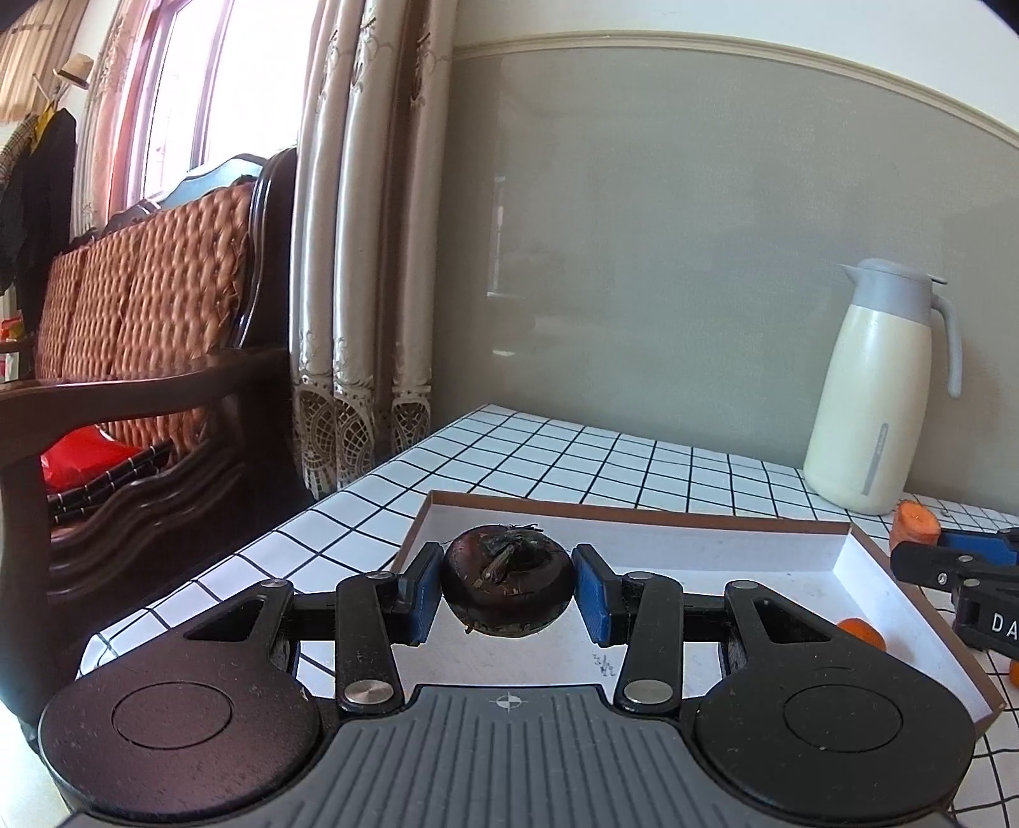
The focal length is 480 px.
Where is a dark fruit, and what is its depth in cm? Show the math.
Location: (507, 579)
Edges: (504, 636), (510, 526)
Size in pixels = √((510 - 504)² + (636 - 526)²) = 110 px
Physical size ≈ 3.2 cm
Distance = focal length × physical size / size in pixels = 480 × 3.2 / 110 = 14.0 cm
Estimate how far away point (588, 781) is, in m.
0.044
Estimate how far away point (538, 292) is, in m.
0.625
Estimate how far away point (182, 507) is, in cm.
55.6
